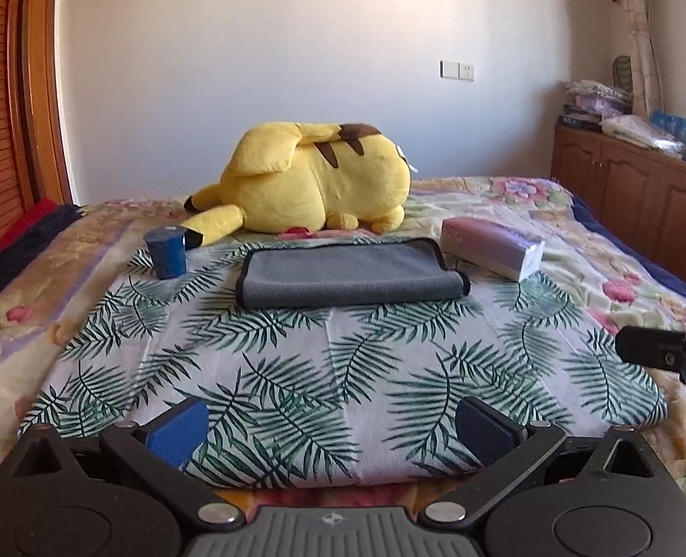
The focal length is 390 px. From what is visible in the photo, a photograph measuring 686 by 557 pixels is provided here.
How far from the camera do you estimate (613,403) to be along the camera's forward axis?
0.977 ft

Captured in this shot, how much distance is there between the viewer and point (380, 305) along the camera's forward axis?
0.47 m

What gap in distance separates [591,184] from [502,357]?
5.192 feet

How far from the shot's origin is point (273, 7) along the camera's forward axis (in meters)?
1.37

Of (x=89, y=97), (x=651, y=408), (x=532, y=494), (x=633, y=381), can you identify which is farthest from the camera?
(x=89, y=97)

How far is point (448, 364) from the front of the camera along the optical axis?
368 millimetres

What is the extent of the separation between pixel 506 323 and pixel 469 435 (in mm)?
352

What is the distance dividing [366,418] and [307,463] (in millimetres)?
67

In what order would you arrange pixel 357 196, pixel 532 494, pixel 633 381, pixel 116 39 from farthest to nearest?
pixel 116 39, pixel 357 196, pixel 633 381, pixel 532 494

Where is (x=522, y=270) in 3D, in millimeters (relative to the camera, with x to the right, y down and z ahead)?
(265, -16, 525)

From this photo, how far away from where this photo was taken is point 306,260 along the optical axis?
1.850 feet

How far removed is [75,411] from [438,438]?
32.9cm

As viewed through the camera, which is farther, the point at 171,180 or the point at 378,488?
the point at 171,180

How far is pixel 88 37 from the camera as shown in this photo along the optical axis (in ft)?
4.15

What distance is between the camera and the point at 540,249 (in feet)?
1.81

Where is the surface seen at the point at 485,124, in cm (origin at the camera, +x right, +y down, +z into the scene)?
(69.4, -76.7, 169.4)

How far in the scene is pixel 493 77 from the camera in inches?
62.49

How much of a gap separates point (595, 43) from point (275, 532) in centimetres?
242.0

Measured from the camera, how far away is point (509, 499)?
0.06m

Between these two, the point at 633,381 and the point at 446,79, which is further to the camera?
the point at 446,79

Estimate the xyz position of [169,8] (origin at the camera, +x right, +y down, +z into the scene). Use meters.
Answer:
(-0.765, -1.247, 1.290)

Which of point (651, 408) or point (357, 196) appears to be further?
point (357, 196)

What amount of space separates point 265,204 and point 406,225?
0.29 m
